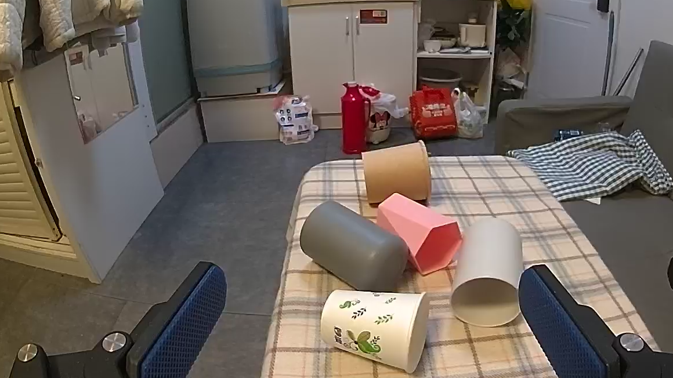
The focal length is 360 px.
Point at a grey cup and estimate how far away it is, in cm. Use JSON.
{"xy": [352, 244], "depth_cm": 34.6}
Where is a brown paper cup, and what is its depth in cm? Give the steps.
Location: (396, 171)
Edges: (364, 179), (430, 171)
Apparent size = √((430 - 364)² + (179 - 171)²) = 66 px
Real size ≈ 8.8 cm
Distance = focal length × real size / apparent size = 360 × 8.8 / 66 = 48.0 cm
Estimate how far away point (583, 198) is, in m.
0.855
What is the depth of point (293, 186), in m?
1.567
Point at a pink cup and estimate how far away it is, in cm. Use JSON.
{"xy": [419, 231], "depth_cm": 37.0}
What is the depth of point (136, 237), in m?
1.190
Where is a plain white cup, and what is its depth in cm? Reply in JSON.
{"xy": [488, 271], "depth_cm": 29.7}
